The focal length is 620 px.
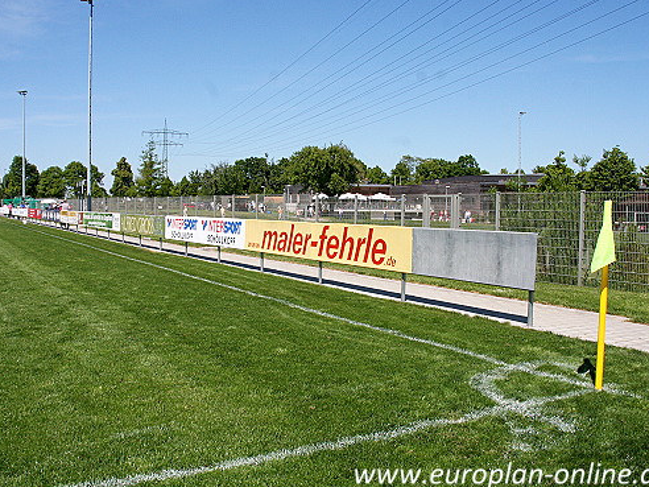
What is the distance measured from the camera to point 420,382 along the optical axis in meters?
6.29

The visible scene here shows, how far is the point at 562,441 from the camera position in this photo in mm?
4784

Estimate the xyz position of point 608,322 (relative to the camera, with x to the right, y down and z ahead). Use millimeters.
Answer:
(4548, 1268, 10077)

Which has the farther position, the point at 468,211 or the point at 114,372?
the point at 468,211

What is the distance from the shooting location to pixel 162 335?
27.3 feet

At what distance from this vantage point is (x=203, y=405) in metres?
5.48

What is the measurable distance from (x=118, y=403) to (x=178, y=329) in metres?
3.25

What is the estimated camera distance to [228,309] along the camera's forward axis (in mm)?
10434

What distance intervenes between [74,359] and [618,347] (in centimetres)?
673

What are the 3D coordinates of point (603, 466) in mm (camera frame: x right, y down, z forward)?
(1921, 1536, 4338)

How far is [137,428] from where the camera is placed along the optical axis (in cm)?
493

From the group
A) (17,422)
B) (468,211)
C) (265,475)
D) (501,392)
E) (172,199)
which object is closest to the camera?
(265,475)

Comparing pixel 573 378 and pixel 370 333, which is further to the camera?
pixel 370 333

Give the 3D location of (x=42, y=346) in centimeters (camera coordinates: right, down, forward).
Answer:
(-354, 129, 768)

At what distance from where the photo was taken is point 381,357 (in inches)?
287

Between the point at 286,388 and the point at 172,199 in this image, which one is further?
the point at 172,199

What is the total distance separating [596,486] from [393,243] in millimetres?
8465

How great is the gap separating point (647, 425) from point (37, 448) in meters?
4.77

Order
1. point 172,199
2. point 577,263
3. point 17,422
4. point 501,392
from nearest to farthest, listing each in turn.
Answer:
point 17,422 < point 501,392 < point 577,263 < point 172,199

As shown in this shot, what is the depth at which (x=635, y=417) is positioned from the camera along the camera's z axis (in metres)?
5.30

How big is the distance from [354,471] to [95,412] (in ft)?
7.93

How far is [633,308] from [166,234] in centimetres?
1803

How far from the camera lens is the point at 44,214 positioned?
2149 inches
